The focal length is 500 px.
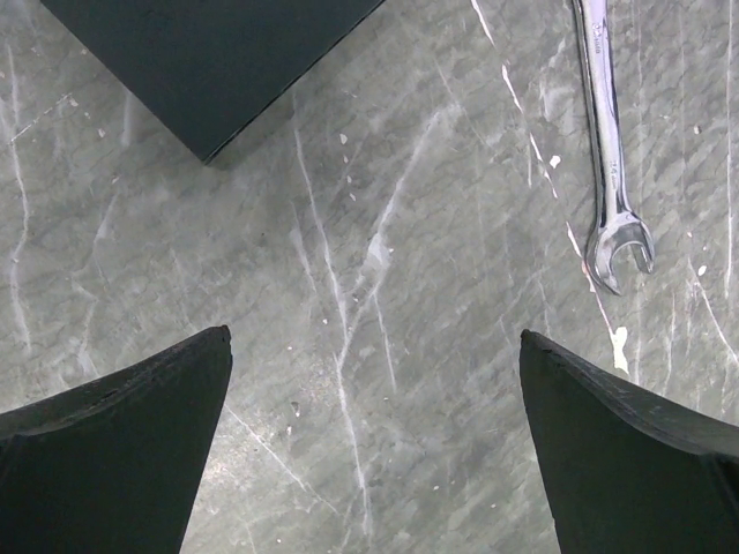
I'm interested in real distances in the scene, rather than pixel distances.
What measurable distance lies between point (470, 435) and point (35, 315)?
0.780 ft

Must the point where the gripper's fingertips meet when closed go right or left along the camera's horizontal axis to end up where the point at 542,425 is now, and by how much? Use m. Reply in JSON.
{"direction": "right", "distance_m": 0.042}

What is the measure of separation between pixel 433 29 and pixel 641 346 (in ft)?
0.793

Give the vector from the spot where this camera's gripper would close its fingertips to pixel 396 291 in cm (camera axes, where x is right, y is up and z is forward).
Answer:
(1.4, 1.0, 12.7)

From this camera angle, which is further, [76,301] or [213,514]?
[213,514]

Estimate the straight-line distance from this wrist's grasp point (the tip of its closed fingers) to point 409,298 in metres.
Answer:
0.131

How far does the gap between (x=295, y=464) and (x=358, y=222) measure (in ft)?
0.448

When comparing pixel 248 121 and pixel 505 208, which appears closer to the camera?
pixel 248 121

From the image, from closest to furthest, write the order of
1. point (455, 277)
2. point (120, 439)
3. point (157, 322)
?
1. point (120, 439)
2. point (157, 322)
3. point (455, 277)

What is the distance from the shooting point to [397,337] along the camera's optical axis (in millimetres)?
280

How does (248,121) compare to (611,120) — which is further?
(611,120)

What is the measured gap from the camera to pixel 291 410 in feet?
0.883

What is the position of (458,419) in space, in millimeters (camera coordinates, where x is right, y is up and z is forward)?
(54, -86, 297)

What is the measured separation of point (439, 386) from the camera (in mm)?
290

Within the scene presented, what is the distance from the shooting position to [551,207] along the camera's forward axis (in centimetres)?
29.5

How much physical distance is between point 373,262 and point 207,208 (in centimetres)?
8.8

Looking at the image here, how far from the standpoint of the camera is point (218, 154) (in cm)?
24.3

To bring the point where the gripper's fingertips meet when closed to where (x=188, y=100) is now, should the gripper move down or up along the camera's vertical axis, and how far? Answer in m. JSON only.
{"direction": "up", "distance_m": 0.093}

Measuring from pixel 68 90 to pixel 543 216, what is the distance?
0.823 feet

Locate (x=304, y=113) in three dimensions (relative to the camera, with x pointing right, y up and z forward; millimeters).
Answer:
(-32, 82, 252)

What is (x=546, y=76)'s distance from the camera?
0.930 ft

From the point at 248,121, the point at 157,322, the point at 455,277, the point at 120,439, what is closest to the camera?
the point at 120,439

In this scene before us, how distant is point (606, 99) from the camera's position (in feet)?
0.950

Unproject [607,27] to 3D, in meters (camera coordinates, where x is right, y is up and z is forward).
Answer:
(0.143, 0.150, 0.290)

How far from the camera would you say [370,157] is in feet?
0.862

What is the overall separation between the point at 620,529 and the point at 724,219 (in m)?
0.335

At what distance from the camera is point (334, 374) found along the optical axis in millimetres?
273
